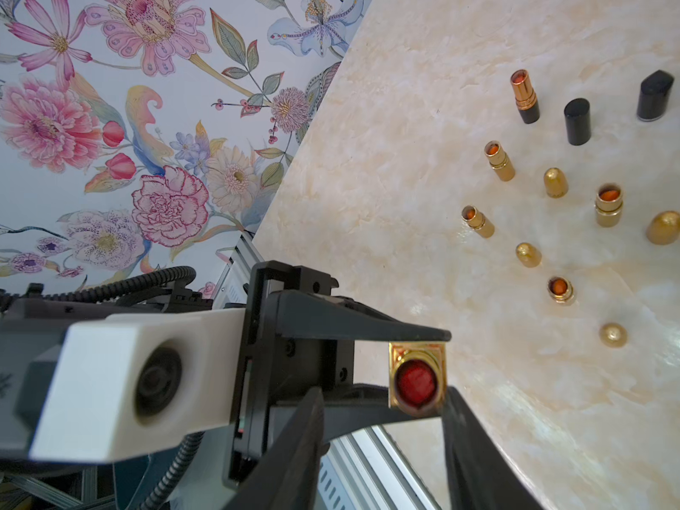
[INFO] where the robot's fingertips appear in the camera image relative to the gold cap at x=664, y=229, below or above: below
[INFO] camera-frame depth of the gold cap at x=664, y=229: 22 cm
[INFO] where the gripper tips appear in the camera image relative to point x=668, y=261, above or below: below
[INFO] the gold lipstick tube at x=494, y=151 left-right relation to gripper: right
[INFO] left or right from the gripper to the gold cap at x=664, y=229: right
